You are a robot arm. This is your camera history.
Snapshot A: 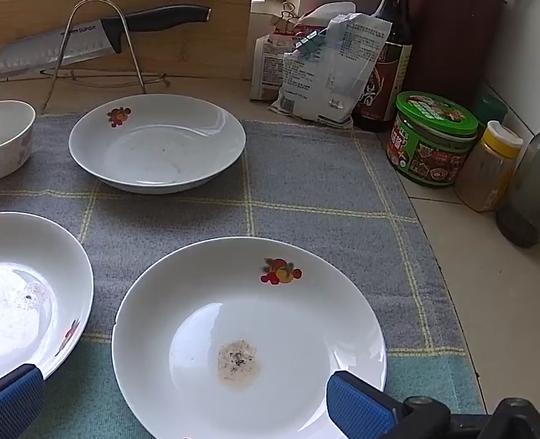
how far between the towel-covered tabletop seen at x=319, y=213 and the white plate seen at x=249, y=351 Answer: They're about 6.8in apart.
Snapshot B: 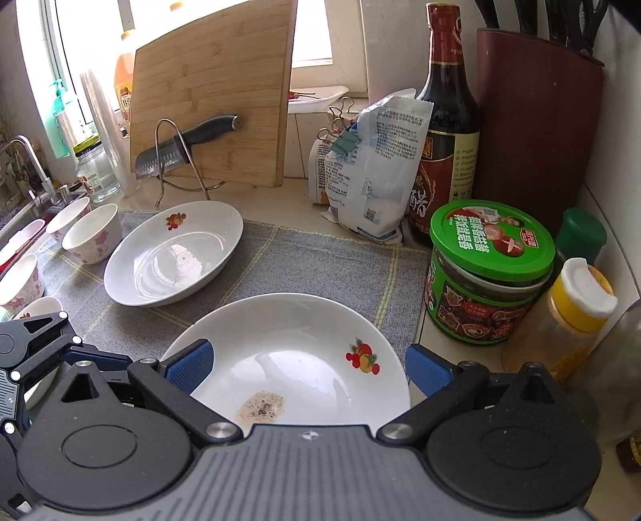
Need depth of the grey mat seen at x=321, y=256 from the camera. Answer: That's 12.1in.
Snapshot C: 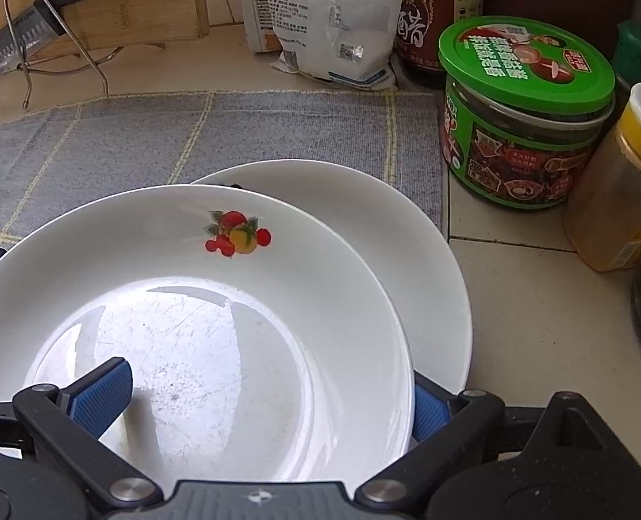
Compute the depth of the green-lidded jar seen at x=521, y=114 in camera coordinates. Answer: Approximately 6.9in.
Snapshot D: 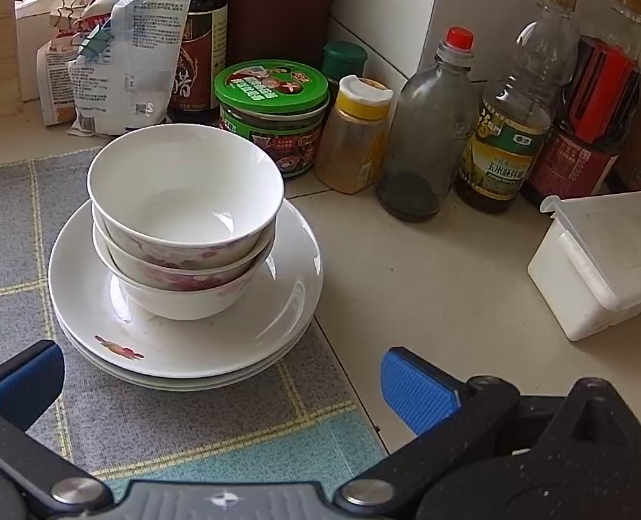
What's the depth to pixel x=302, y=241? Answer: Around 13.3in.
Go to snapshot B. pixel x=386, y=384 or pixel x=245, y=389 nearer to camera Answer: Pixel x=386, y=384 is closer to the camera.
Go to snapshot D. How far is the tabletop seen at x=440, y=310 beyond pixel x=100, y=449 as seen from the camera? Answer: Close to 5.0in.
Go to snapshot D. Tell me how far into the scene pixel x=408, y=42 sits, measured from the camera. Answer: Roughly 15.7in.
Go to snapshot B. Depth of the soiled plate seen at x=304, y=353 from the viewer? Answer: Somewhere near 8.9in.
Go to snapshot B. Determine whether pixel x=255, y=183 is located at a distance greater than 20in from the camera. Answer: no
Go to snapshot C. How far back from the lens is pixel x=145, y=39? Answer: Roughly 11.7in from the viewpoint.
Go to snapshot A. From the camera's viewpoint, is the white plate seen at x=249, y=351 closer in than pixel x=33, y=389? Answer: no
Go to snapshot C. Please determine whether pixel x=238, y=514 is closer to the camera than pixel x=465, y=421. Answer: yes
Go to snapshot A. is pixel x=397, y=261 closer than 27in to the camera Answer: yes
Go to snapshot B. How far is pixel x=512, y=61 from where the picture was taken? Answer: Maybe 5.9in.
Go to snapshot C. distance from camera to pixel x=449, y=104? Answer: Approximately 8.6in.
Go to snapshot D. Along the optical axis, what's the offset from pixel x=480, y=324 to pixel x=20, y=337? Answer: Around -3.5in, I think.
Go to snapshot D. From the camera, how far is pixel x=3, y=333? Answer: The depth is 11.3in.
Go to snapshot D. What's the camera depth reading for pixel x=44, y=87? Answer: Estimated at 16.5in.
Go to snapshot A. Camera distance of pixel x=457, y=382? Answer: Somewhere near 12.2in.
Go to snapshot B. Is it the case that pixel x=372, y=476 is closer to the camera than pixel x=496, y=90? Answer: yes
